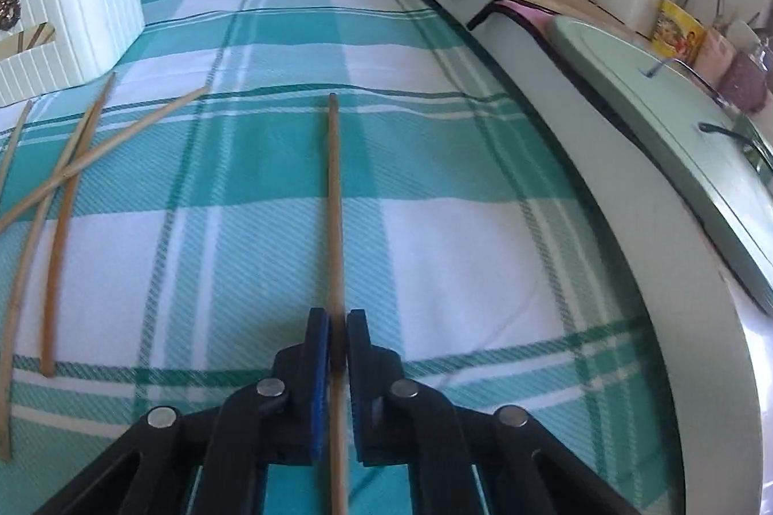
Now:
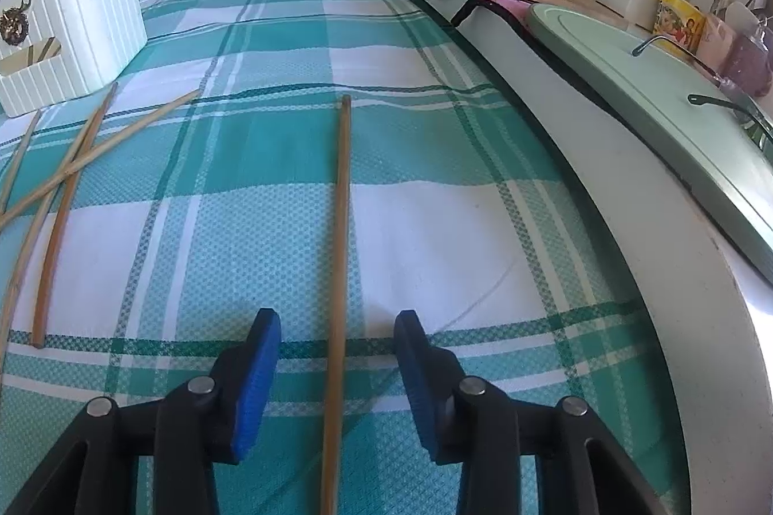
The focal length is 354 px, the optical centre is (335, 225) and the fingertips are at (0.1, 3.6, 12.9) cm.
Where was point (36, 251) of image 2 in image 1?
[37, 265]
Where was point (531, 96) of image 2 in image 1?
[547, 109]
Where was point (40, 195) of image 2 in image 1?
[37, 200]
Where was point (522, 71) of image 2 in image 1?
[539, 83]
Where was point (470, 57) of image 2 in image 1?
[485, 63]
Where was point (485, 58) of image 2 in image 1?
[500, 65]
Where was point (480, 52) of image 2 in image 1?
[494, 58]
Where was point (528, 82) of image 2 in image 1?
[545, 94]
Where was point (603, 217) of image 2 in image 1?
[616, 236]
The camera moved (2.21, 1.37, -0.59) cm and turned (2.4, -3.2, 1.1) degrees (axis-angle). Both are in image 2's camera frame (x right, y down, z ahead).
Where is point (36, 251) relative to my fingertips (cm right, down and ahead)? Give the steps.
In image 1: (37, 265)
Lens distortion: too large to triangulate
Depth ≈ 13.9 cm
Right of the camera ≈ -16.1 cm
Down from the camera ≈ 1.4 cm
Offset = (right, down, depth) − fingertips = (-16.1, 1.4, 13.9) − (0.1, 3.6, 12.9) = (-16.2, -2.2, 1.0) cm
Between the fingers? no
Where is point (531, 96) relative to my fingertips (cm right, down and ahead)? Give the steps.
In image 1: (547, 109)
Lens distortion: too large to triangulate
Depth ≈ 18.9 cm
Right of the camera ≈ 12.5 cm
Down from the camera ≈ -8.2 cm
Offset = (right, down, depth) − fingertips = (12.5, -8.2, 18.9) − (0.1, 3.6, 12.9) = (12.4, -11.8, 6.0) cm
Between the fingers? no
